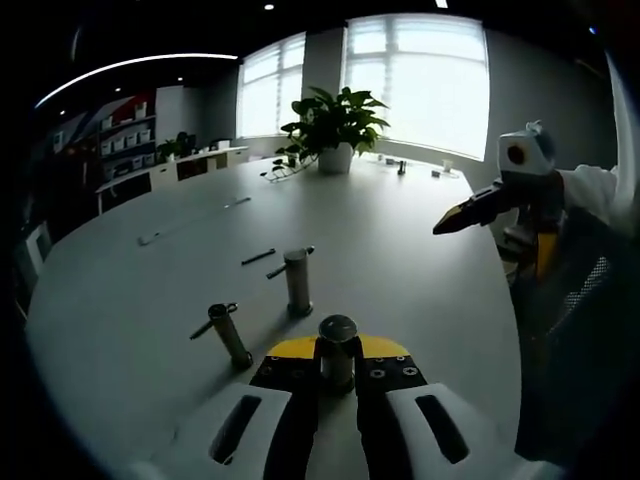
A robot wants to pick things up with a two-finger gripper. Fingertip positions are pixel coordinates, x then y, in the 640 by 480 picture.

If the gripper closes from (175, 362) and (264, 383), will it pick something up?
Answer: No

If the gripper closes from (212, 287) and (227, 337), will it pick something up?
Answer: No

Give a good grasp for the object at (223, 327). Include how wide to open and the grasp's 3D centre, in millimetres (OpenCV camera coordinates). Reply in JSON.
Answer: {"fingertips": [[176, 361], [276, 324]], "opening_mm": 84, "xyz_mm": [-75, 69, 121]}

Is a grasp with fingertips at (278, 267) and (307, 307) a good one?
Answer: Yes

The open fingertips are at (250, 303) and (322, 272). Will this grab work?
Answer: Yes

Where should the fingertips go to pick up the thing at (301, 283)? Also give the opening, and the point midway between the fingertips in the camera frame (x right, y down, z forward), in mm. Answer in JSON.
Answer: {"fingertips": [[255, 290], [325, 279]], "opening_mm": 63, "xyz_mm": [-37, 35, 181]}

